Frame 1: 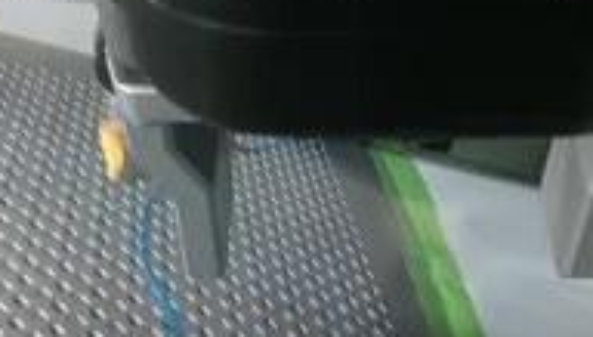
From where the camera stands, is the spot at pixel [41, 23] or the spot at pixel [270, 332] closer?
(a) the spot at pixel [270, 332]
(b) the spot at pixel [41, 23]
(a)

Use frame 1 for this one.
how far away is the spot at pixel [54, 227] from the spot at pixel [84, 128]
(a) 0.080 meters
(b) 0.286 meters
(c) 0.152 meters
(c)

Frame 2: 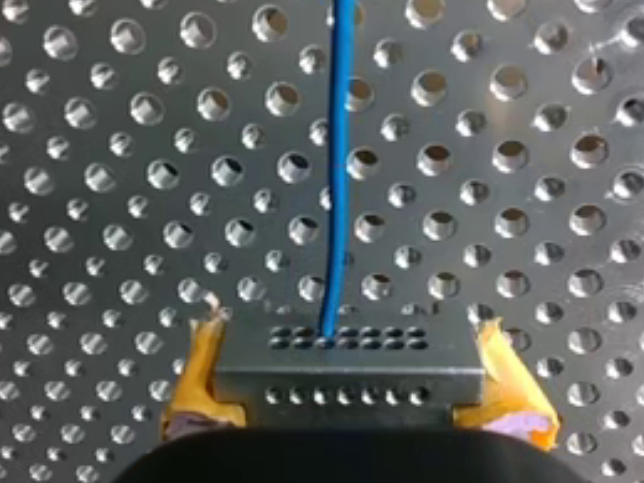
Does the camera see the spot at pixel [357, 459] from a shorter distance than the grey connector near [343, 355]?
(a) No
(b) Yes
(b)

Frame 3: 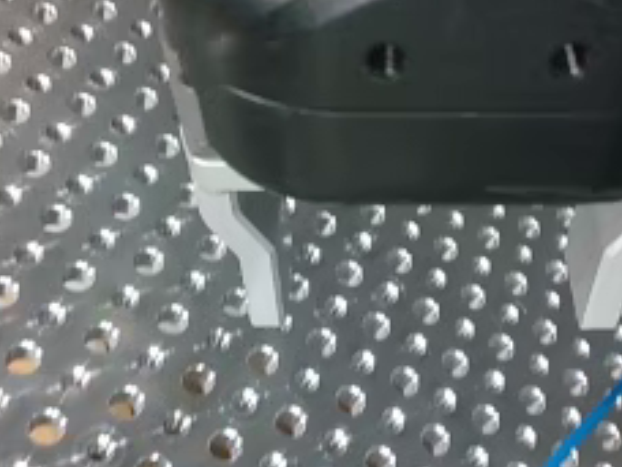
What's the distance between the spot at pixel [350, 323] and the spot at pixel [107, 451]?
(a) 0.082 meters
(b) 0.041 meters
(a)

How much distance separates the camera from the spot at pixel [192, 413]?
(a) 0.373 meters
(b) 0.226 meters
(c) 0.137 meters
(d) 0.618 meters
(b)

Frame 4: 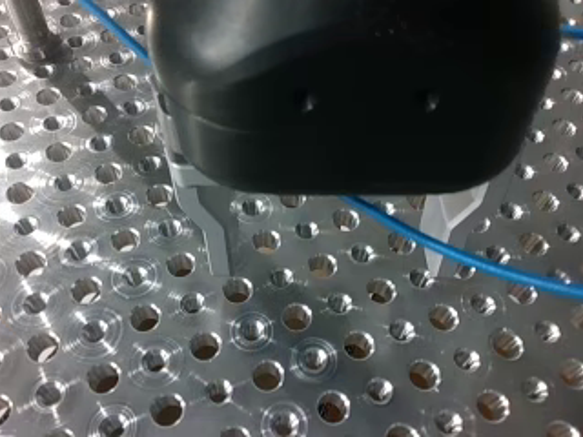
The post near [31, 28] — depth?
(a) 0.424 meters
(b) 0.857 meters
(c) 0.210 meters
(c)

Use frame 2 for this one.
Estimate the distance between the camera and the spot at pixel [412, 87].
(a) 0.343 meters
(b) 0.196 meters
(b)

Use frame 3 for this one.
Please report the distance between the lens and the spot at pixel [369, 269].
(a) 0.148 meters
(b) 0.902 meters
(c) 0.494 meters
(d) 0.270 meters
(d)

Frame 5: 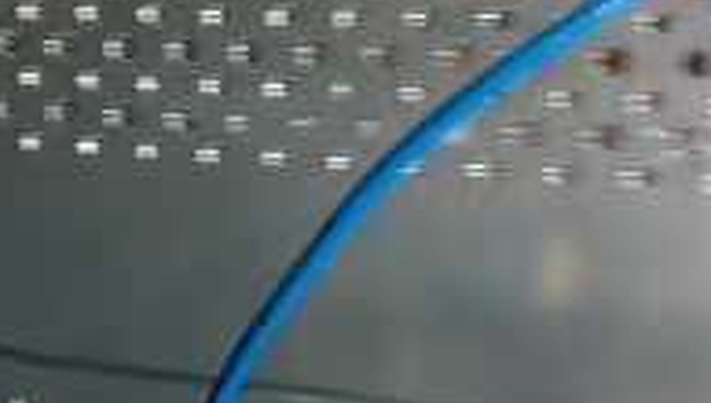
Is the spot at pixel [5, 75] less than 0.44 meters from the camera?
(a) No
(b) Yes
(b)

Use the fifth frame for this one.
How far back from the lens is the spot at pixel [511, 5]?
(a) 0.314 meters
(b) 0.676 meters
(a)

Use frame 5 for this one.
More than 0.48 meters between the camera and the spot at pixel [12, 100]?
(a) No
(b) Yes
(a)

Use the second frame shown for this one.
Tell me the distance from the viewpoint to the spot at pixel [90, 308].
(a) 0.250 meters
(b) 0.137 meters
(a)

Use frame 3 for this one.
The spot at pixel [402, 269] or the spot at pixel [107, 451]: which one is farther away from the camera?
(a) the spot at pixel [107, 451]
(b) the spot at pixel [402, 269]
(b)

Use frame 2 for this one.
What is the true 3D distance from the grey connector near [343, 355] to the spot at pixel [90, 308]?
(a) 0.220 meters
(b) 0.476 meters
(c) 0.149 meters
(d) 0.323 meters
(c)

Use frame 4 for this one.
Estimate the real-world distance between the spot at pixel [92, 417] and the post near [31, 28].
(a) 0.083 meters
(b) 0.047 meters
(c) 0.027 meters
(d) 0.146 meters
(d)

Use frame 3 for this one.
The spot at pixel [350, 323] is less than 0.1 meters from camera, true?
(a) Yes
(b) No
(b)

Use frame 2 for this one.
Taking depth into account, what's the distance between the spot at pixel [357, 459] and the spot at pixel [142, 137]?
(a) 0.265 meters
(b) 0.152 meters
(b)

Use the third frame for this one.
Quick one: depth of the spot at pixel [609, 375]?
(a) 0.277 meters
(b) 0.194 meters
(a)

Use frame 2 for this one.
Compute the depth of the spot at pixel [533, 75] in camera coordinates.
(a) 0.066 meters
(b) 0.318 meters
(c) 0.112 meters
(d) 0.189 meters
(d)

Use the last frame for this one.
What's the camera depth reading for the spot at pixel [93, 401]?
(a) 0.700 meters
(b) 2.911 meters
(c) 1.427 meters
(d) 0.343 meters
(d)

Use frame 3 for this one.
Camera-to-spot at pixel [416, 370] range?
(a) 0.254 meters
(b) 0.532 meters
(a)

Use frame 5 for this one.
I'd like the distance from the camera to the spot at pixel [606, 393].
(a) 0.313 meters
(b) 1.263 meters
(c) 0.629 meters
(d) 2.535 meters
(a)

